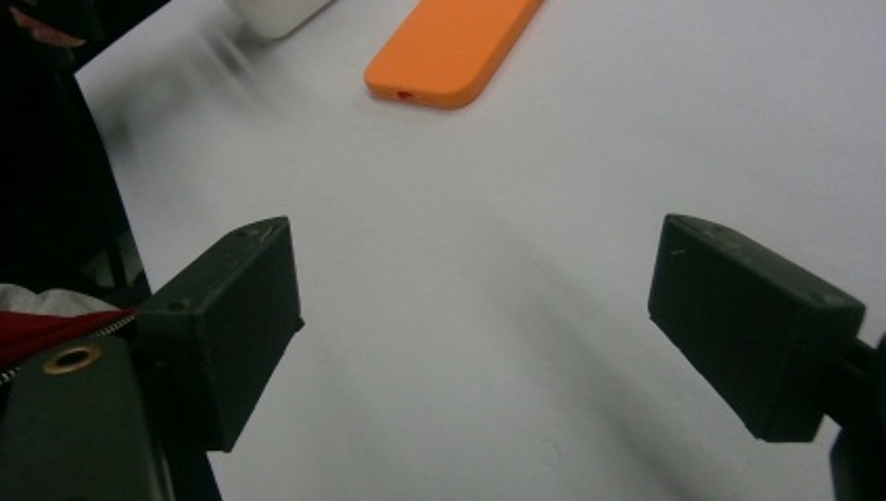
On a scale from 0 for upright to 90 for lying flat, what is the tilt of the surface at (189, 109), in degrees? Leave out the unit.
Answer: 90
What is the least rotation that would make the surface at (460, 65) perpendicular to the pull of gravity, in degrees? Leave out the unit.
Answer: 1
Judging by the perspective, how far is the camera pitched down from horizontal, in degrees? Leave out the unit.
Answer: 53
